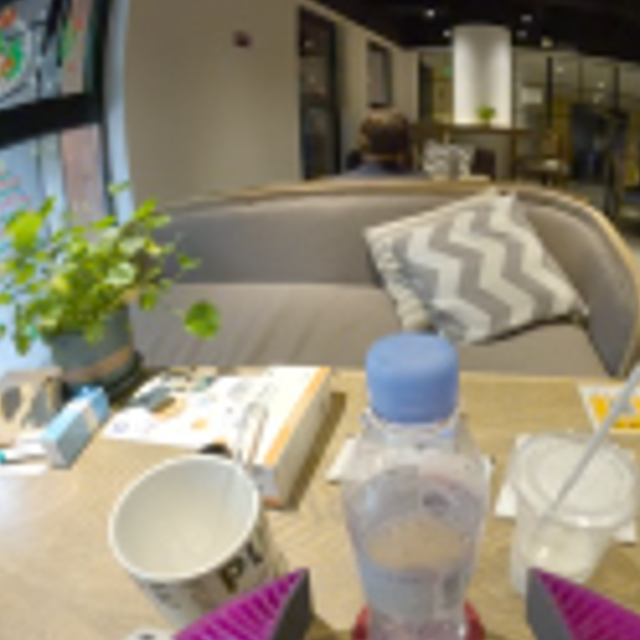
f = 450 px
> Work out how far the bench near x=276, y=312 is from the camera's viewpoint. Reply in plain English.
The bench near x=276, y=312 lies at roughly 135.4 cm from the camera.
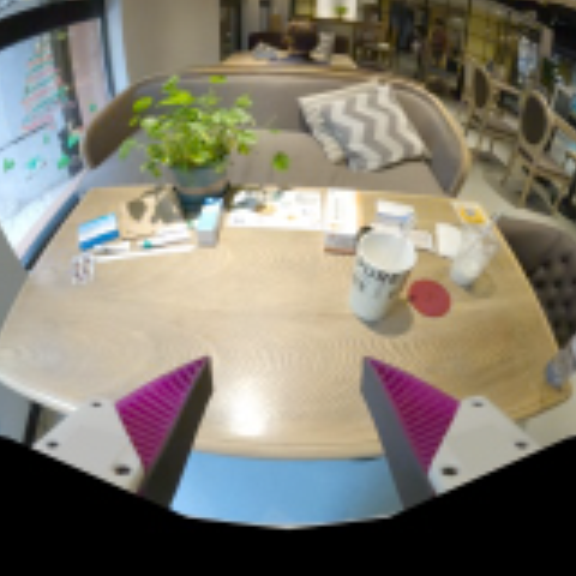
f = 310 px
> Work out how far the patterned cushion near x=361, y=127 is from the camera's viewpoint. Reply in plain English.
The patterned cushion near x=361, y=127 lies at roughly 123.4 cm from the camera.
